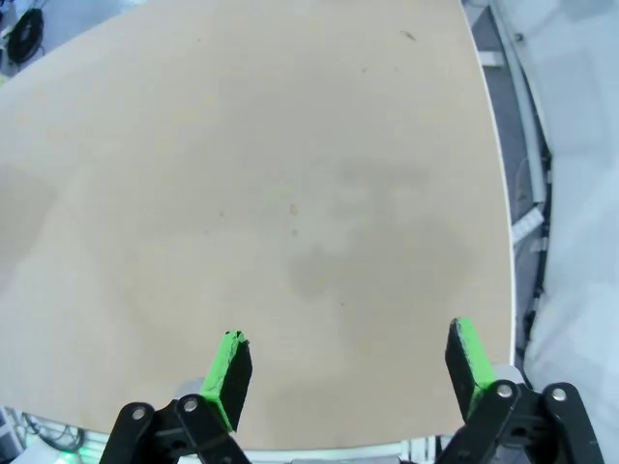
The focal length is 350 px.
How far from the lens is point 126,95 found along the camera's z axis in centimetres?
36.4

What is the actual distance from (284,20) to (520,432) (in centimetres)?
40.7

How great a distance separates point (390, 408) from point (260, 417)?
0.158 meters

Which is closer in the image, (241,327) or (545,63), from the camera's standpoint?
(241,327)

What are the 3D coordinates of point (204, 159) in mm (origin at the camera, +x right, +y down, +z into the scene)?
(-114, -86, 364)

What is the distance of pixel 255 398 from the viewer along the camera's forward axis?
0.390 meters

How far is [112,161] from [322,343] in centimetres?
32.8

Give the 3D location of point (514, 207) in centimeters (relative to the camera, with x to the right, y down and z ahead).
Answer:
(73.3, -11.3, 111.7)

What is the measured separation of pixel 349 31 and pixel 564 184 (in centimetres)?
101.4

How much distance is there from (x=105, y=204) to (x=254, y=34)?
0.267 meters

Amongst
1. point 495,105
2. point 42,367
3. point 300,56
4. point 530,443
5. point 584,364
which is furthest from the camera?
point 495,105

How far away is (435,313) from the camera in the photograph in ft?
1.187

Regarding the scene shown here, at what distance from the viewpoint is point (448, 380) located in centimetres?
37.1

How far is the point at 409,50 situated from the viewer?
0.332 m

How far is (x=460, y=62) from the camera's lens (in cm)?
32.7

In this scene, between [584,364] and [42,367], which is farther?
[584,364]

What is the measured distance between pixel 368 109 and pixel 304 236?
5.81 inches

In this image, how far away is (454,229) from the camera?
0.350 meters

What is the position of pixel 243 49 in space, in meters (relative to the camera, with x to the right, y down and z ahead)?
(-0.074, -0.210, 0.347)

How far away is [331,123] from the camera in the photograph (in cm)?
34.8

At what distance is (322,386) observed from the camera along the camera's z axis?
381 mm

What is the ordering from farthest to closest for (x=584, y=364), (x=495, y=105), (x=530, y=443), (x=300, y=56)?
(x=495, y=105)
(x=584, y=364)
(x=300, y=56)
(x=530, y=443)

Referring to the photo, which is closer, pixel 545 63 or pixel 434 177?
pixel 434 177
